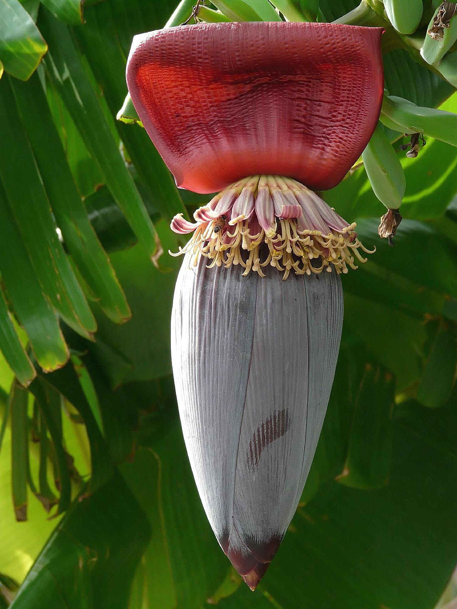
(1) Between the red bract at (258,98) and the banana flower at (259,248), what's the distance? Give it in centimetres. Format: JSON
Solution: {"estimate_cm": 11.7}
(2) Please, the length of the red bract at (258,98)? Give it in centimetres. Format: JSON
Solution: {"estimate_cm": 19.3}
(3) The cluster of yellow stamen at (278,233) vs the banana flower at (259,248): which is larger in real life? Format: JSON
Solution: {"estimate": "banana flower"}
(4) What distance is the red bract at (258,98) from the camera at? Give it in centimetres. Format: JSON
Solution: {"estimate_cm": 59.9}
